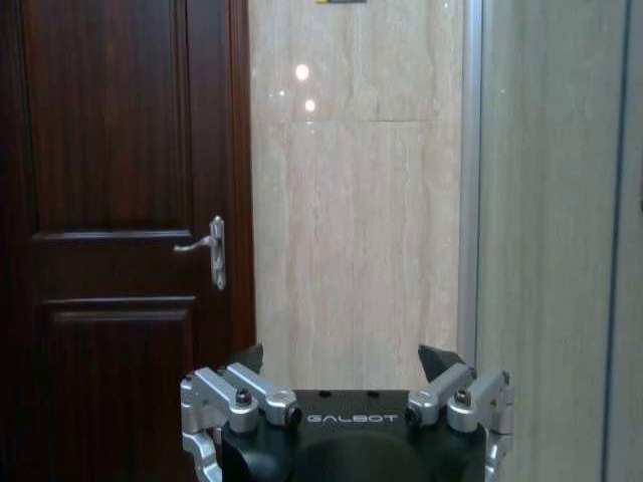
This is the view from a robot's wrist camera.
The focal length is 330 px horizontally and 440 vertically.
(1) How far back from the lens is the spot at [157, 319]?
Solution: approximately 91.9 centimeters
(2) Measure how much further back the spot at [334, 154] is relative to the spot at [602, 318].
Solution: approximately 35.4 centimeters
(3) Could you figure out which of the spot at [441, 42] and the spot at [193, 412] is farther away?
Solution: the spot at [441, 42]
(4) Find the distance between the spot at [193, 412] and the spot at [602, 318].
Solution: approximately 53.6 centimeters
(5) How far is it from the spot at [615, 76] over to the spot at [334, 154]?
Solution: approximately 52.1 centimeters
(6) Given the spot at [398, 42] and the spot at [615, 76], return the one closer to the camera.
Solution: the spot at [615, 76]
